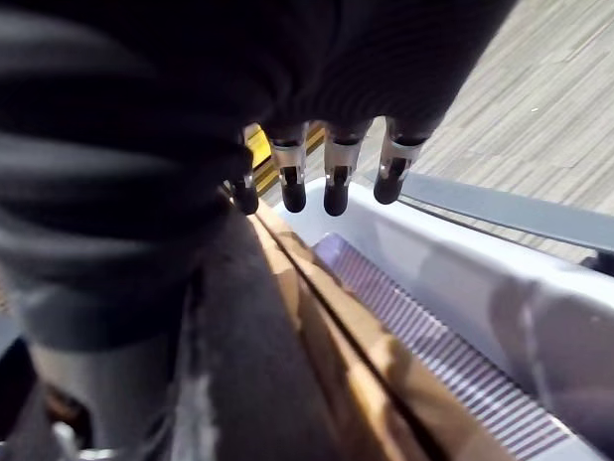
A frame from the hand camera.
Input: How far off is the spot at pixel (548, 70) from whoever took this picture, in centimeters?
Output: 88.2 cm from the camera.
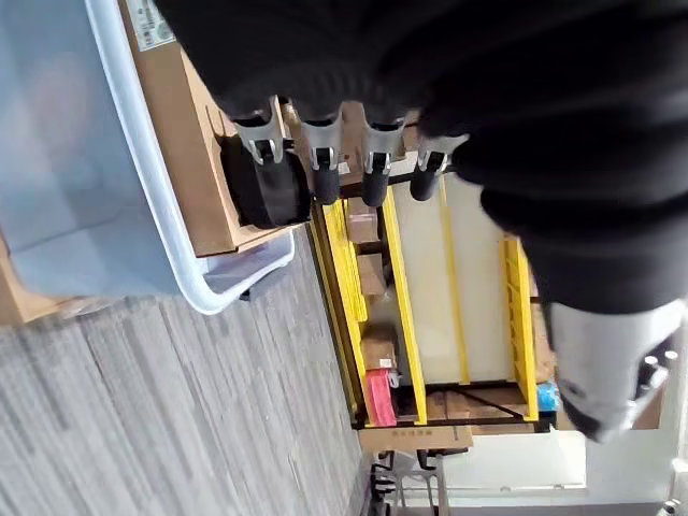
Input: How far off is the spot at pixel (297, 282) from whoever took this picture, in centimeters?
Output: 173.2 cm from the camera.
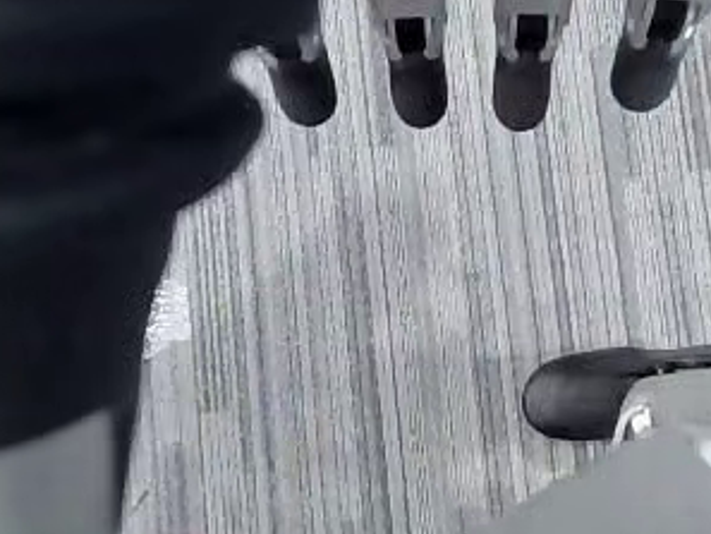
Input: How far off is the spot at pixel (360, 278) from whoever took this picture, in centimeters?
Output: 63.1 cm from the camera.
